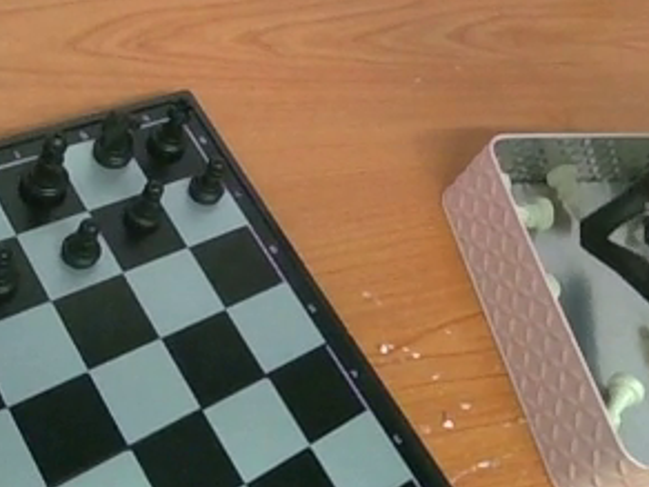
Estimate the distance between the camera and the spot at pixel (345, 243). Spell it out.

four hundred twenty-six millimetres

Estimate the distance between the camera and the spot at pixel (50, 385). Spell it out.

three hundred eighteen millimetres

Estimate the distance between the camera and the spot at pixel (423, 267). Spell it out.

four hundred thirty-eight millimetres

